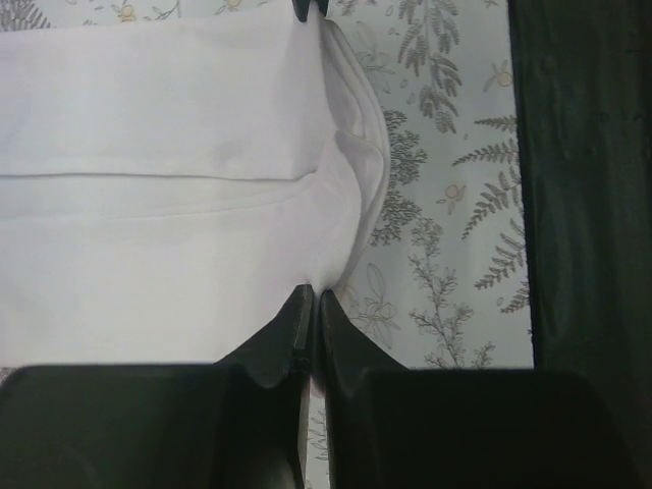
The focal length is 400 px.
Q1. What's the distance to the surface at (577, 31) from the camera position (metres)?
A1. 0.228 metres.

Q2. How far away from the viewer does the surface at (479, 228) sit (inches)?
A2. 9.0 inches.

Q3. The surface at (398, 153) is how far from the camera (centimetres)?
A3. 23.7 centimetres.

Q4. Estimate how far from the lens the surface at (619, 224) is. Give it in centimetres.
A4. 21.8 centimetres.

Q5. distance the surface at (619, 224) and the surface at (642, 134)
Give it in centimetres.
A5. 5.2 centimetres.

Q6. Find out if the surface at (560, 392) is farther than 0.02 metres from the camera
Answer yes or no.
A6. Yes.

